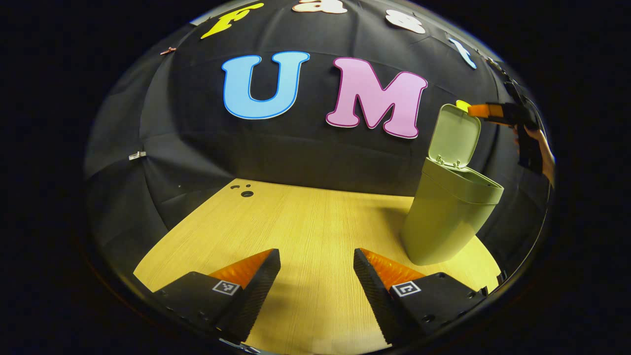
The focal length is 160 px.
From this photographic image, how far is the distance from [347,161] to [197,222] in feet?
1.985

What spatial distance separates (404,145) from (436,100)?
26.8 cm

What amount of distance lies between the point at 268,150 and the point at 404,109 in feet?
1.790

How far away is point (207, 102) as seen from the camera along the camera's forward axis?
1.474 ft

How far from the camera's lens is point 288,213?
0.535 metres

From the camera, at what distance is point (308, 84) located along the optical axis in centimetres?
44.0

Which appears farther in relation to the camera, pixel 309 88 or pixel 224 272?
pixel 309 88

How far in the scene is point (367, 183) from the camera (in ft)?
2.106

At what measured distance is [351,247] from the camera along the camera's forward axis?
1.331 ft

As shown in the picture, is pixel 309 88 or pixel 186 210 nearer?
pixel 309 88

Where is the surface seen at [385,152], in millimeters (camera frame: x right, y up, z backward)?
(261, 130, -543)

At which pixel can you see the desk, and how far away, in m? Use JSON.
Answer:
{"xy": [306, 222], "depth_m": 0.504}

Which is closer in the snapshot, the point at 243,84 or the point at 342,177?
the point at 243,84

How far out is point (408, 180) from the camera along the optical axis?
60.8cm

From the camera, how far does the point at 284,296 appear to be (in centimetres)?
24.2

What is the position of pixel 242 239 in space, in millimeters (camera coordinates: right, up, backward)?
(-206, -184, -385)

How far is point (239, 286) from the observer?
70mm

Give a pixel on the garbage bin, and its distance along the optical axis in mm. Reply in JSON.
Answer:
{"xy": [445, 222], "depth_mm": 234}

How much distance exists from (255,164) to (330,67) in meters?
0.528
